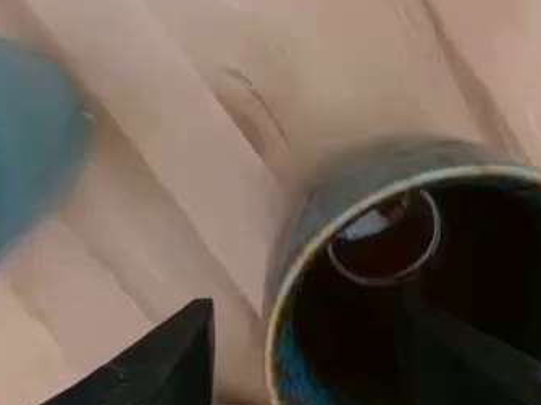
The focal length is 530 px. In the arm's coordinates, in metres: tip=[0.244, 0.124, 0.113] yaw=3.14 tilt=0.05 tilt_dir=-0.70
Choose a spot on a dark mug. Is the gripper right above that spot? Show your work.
Dark mug: pixel (524, 271)
Going straight down, the gripper lands at: (296, 177)
Offset right in the picture ≈ 0.078 m
Offset up in the picture ≈ -0.019 m
Picture right, in the arm's axes = (cos(yaw), sin(yaw)) = (cos(3.14), sin(3.14)) = (-1.000, 0.002)
Picture up, in the arm's axes = (-sin(yaw), cos(yaw)) = (-0.002, -1.000)
Move = offset right · picture right + offset up · picture up = 0.078 · (-1.000, 0.002) + (-0.019) · (-0.002, -1.000) = (-0.078, 0.019) m
Target = tip + move = (0.244, 0.124) + (-0.078, 0.019) = (0.166, 0.143) m
Distance to move = √((-0.078)² + 0.019²) = 0.080 m
Lined up (within 0.02 m)? 0.080 ≥ 0.02, so no
